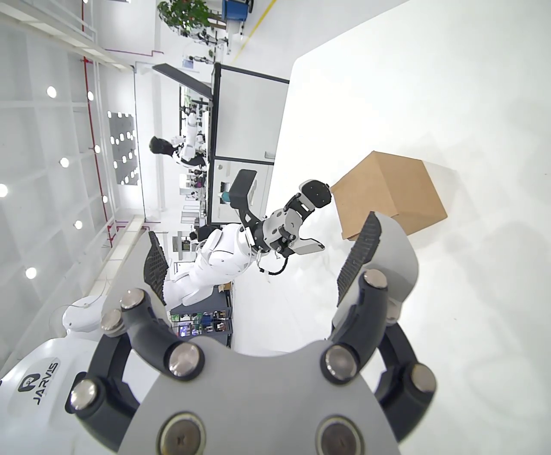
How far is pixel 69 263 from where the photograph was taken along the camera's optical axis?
499.0 centimetres

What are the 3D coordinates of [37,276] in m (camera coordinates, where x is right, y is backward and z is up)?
(-4.823, -4.134, -1.151)

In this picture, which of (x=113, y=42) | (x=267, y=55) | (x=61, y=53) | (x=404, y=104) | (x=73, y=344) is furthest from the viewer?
(x=113, y=42)

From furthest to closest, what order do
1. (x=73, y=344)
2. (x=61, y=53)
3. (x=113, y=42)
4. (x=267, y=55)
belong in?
(x=113, y=42) > (x=61, y=53) > (x=267, y=55) > (x=73, y=344)

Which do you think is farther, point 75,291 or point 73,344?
point 75,291

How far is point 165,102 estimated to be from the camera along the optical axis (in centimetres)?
564.6

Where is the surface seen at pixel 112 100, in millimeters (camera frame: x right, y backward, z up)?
(-4254, -5581, 3416)

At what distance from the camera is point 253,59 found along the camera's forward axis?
3503 mm

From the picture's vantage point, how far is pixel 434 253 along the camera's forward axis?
236 millimetres

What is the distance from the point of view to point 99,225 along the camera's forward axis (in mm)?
6013

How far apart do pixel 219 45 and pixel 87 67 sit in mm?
3614

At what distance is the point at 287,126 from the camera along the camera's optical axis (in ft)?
2.144

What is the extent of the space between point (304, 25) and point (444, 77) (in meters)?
2.357

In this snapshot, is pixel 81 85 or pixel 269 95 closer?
pixel 269 95

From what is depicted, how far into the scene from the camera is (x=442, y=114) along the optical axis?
0.226 meters

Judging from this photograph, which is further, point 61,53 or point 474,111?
point 61,53

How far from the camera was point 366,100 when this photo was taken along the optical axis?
34.3 centimetres

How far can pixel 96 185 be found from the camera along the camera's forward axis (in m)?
5.847

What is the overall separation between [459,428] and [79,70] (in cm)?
830.0

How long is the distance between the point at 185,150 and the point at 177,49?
569.6 centimetres

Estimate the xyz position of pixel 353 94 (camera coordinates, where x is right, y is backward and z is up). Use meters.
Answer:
(0.167, -0.374, 0.241)

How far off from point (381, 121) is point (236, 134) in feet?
2.328

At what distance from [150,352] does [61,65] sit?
25.158 feet
